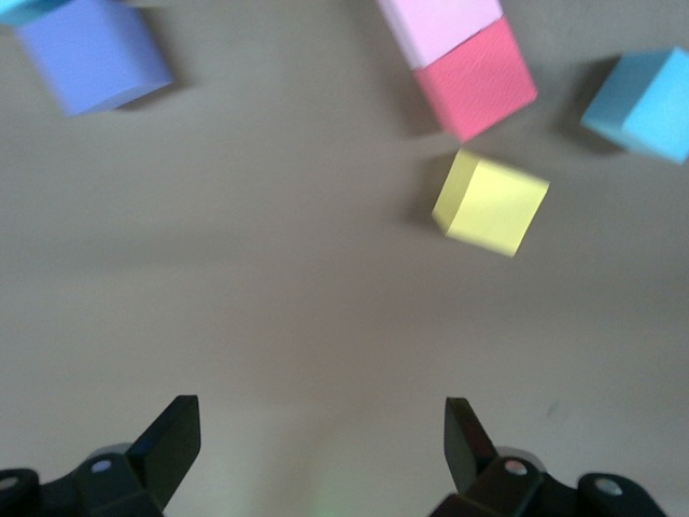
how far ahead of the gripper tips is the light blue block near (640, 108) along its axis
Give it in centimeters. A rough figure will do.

15

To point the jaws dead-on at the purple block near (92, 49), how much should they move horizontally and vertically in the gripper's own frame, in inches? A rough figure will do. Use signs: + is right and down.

(-7, -8)

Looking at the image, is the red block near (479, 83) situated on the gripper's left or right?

right

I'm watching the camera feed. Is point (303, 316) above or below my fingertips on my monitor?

above

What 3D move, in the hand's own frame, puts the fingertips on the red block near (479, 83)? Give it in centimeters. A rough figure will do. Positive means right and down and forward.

(+10, -18, +15)

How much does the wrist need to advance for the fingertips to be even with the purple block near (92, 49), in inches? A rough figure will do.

6

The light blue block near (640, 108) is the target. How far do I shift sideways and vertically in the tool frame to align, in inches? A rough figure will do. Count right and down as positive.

(+9, -6)

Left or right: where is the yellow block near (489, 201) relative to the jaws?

right

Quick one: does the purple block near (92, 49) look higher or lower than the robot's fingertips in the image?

higher

